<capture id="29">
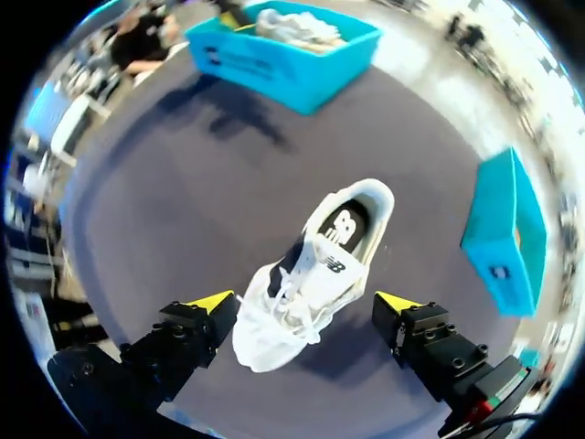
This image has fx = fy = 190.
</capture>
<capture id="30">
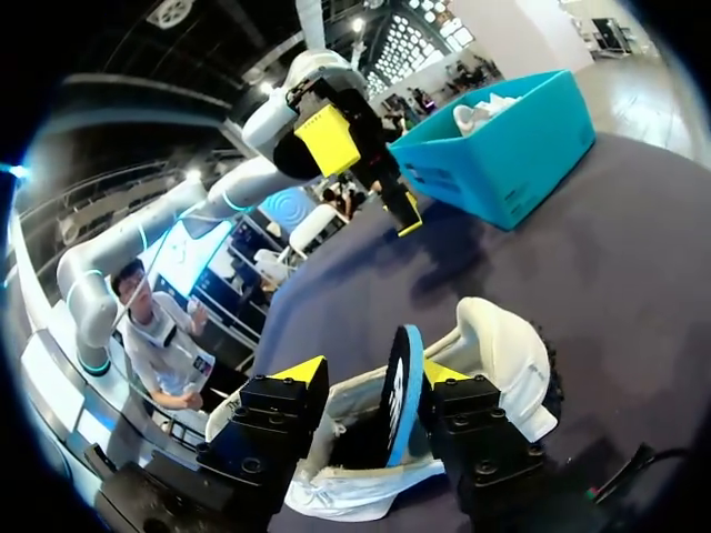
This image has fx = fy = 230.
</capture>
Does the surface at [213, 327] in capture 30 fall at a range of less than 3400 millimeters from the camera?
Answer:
Yes
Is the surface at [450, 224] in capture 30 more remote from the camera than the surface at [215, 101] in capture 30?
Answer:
No
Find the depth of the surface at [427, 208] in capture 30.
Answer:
Somewhere near 474 millimeters.
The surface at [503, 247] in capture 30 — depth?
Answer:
Looks like 261 millimeters.
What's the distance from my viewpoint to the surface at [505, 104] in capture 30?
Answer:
298 millimeters or so.
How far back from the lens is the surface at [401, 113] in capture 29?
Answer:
About 355 millimeters from the camera.
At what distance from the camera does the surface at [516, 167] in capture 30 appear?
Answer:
Maybe 224 millimeters.
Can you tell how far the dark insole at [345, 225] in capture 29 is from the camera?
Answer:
Roughly 253 millimeters.
